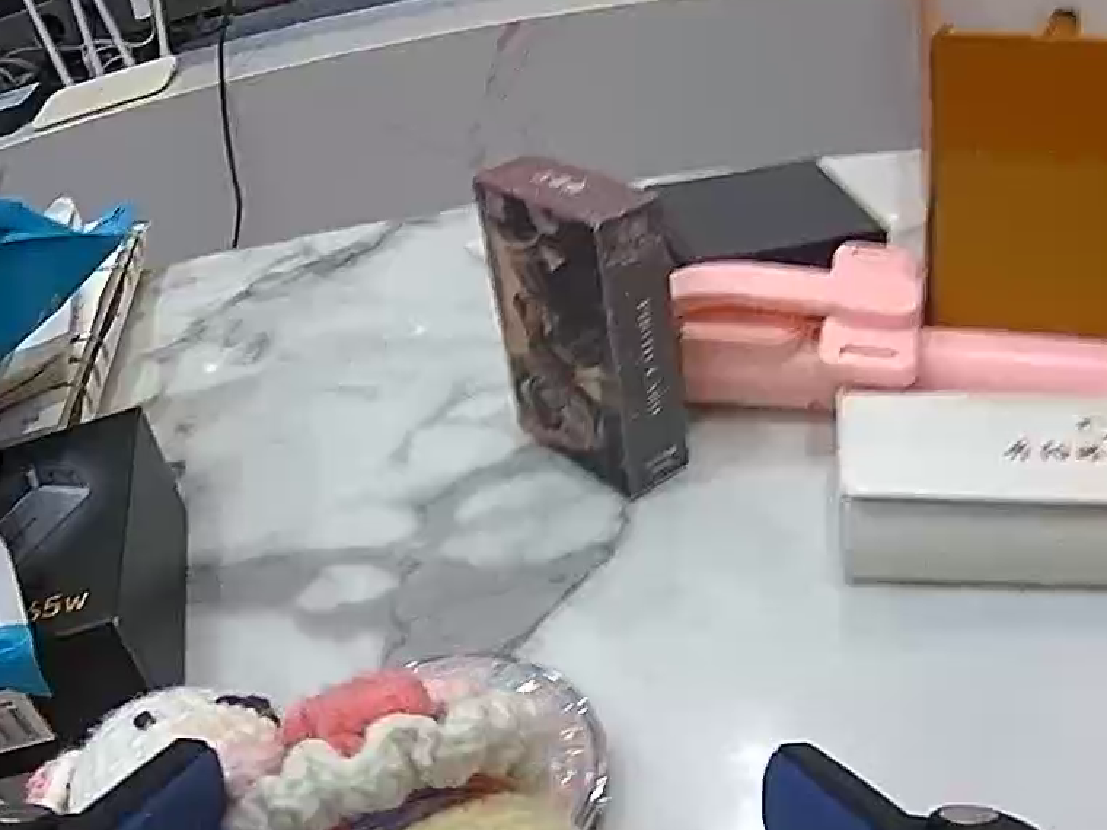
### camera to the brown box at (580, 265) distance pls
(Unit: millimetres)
276

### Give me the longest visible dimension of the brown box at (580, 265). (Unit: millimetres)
95

